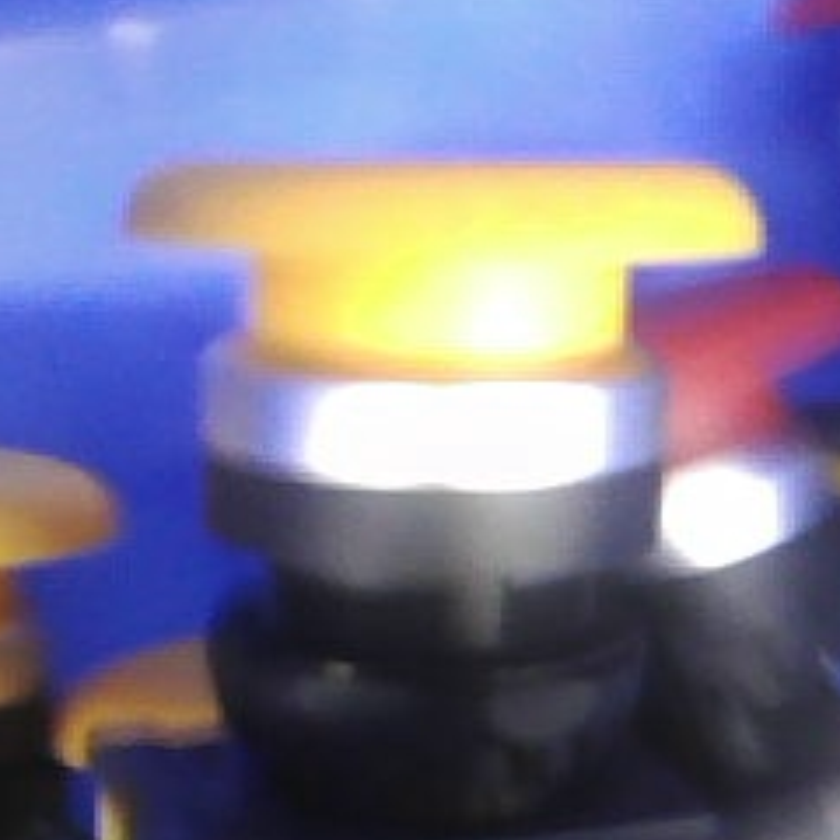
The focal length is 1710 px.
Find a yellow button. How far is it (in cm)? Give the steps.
Location: (404, 267)
Edges: (446, 162), (446, 376)
Size in the image = 376 - 162 = 214 px
True size: about 1.2 cm
Depth = focal length * true size / size in the image = 1710 * 1.2 / 214 = 9.6 cm
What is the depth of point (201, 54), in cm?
15.5
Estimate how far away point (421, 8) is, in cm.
15.5
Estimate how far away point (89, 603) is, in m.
0.157
